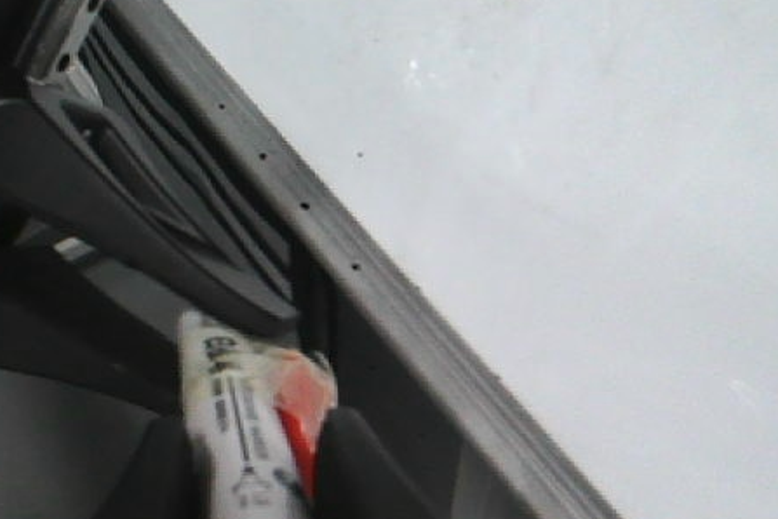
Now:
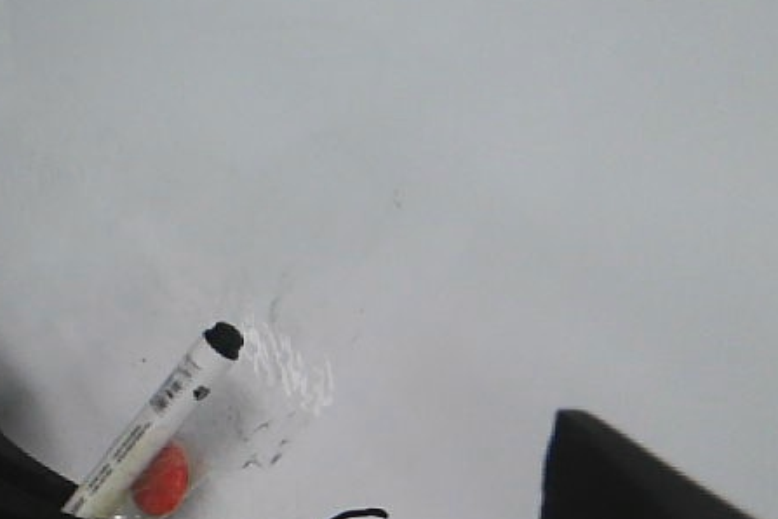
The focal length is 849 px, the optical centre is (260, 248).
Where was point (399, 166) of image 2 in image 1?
out of view
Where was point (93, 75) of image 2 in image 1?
out of view
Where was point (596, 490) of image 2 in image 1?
on the gripper
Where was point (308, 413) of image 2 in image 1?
out of view
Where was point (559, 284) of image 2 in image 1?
out of view
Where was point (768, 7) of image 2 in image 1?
out of view
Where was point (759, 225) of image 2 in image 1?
out of view
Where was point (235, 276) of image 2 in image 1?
out of view
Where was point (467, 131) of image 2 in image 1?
out of view
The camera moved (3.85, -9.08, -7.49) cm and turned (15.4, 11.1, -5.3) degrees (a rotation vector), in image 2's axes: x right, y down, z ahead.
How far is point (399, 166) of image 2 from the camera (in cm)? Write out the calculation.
In image 1: out of view, so can't triangulate
Depth by eye: about 36.8 cm
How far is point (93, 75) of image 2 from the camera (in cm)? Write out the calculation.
In image 1: out of view, so can't triangulate
Depth by eye: about 50.4 cm
